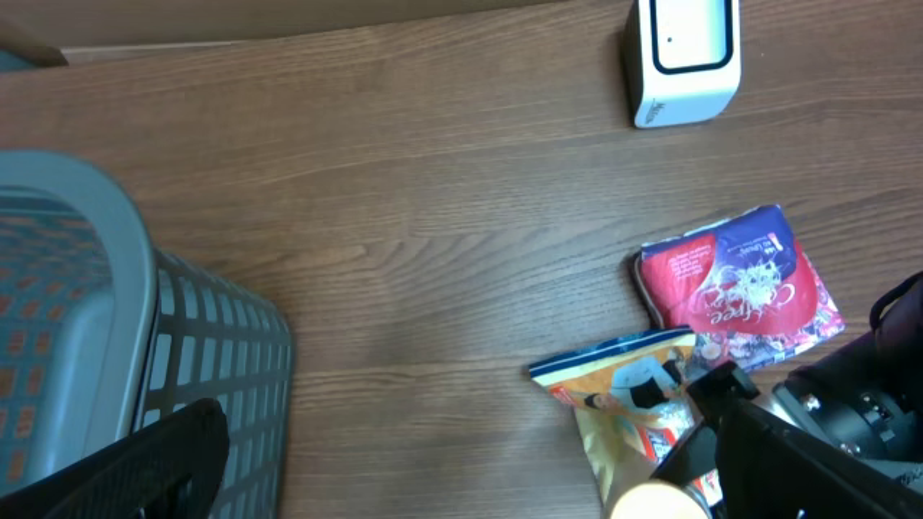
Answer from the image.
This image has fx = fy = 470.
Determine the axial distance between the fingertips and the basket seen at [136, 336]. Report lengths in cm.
9.1 cm
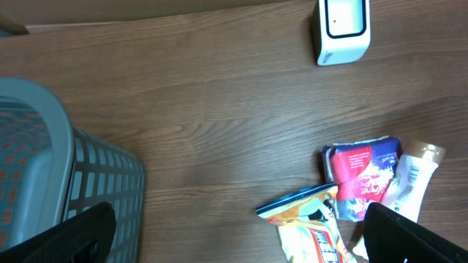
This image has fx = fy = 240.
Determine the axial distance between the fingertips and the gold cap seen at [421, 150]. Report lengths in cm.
23.3 cm
